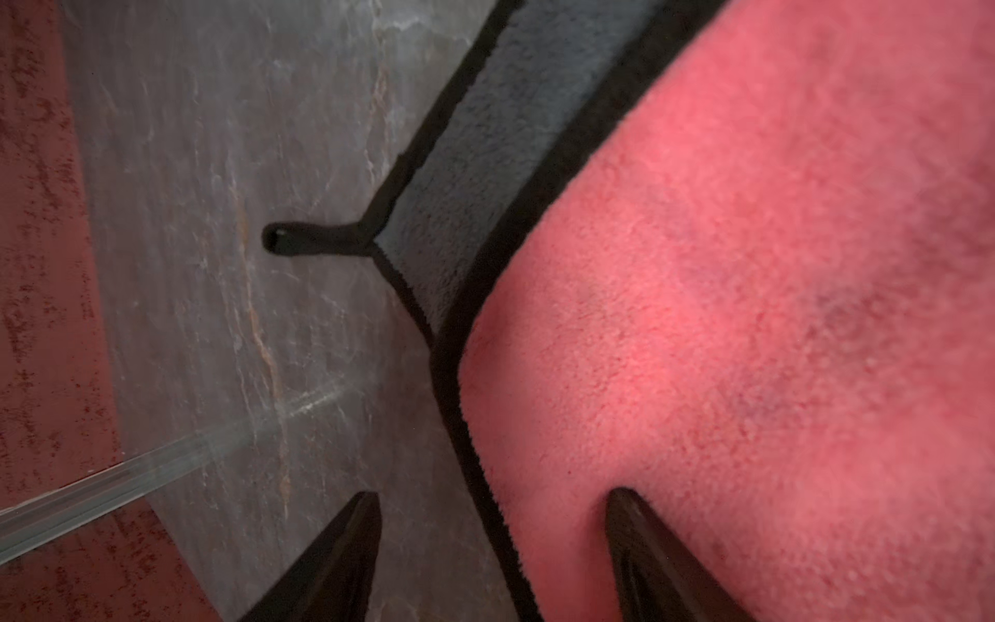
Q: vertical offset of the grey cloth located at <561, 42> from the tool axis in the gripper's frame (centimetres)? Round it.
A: up: 10 centimetres
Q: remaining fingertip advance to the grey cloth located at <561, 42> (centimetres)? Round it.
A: 4 centimetres
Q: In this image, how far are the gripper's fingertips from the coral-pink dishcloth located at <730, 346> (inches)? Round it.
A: 3 inches
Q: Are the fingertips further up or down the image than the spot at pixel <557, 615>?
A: up
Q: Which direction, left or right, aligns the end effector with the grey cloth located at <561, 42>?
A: right
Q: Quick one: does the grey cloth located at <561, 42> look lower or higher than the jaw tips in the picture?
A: higher
